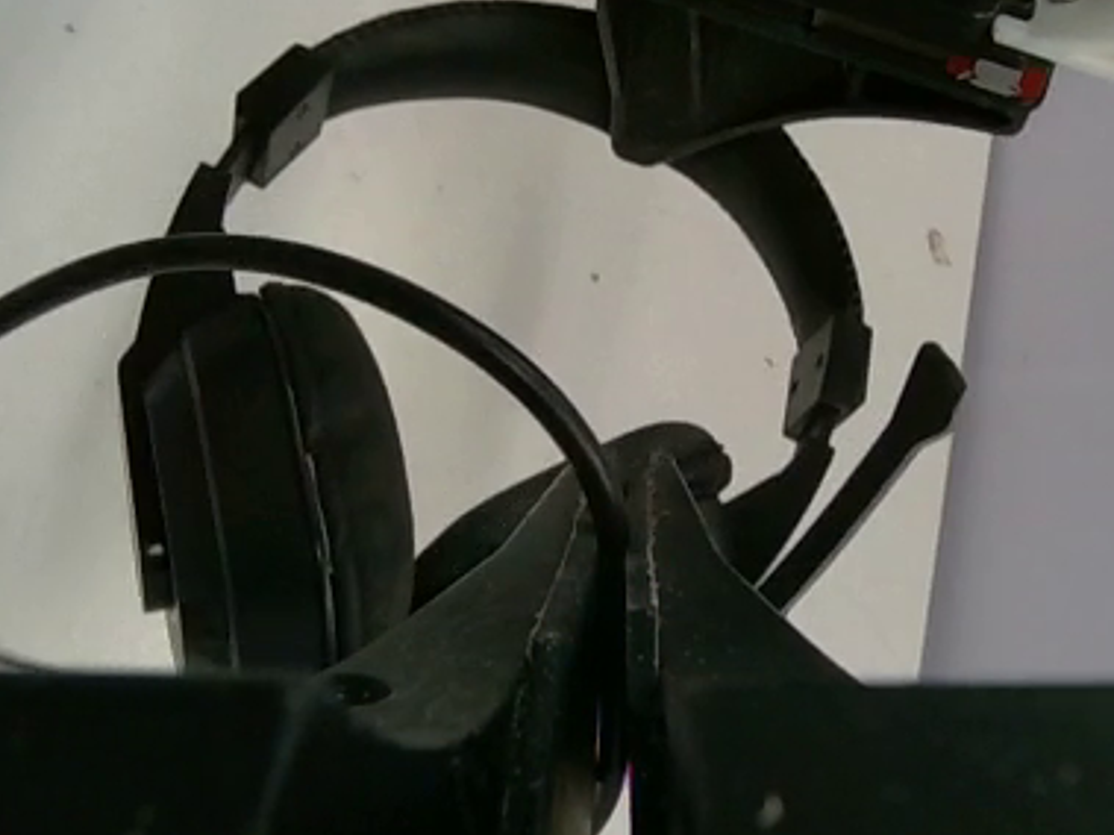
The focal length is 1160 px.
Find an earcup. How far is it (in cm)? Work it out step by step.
Position in the image: (354, 471)
Endpoints: (301, 471), (402, 449)
Span in the image = √((402 − 301)² + (471 − 449)²) = 103 px
Actual span ≈ 2.0 cm
Depth = focal length × actual span / span in the image = 1160 × 2.0 / 103 = 22.5 cm
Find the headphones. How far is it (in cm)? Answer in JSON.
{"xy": [268, 483], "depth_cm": 20.9}
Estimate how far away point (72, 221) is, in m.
0.430
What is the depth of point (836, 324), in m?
0.286
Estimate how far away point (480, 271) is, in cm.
56.2
